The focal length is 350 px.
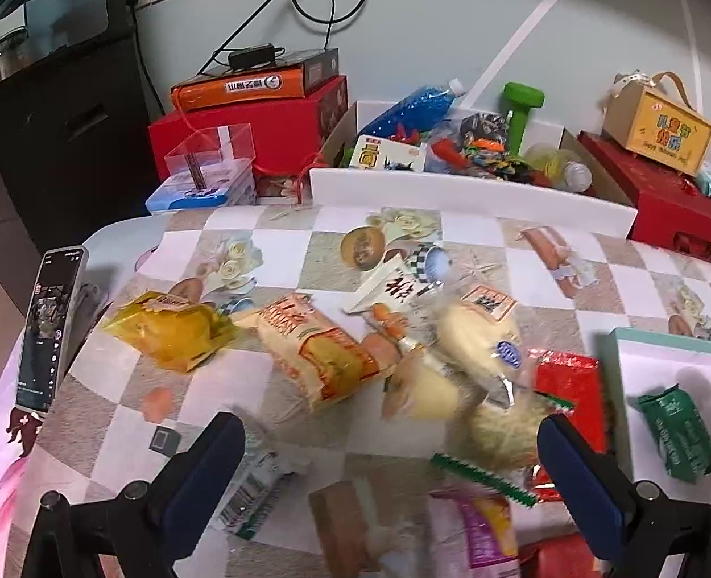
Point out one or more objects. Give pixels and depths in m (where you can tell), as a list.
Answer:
- pink packet [482,540]: 0.122 m
- red packet [573,392]: 0.206 m
- red gift box [686,210]
- orange packet [317,353]: 0.211 m
- yellow carry box [658,131]: 0.402 m
- white board [470,193]: 0.365 m

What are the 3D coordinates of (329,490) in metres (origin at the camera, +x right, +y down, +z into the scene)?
(-0.018, 0.118, 0.183)

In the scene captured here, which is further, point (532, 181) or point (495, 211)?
point (532, 181)

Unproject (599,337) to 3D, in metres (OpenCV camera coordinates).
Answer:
(0.210, 0.038, 0.248)

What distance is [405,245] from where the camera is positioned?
0.321 meters

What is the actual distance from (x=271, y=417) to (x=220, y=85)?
47.6 cm

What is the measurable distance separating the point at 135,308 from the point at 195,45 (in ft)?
2.049

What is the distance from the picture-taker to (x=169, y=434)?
8.20 inches

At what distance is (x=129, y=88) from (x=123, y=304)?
1.425 feet

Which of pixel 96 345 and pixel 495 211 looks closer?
pixel 96 345

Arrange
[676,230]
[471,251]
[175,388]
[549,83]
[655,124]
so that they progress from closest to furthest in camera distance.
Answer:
[175,388] < [471,251] < [676,230] < [655,124] < [549,83]

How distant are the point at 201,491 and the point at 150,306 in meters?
0.201

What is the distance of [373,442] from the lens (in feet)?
0.668

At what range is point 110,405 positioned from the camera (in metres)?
0.219

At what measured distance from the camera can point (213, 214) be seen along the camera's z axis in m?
0.364

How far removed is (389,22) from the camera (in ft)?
1.608

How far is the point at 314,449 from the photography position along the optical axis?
0.202 meters

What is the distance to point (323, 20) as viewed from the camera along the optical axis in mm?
490
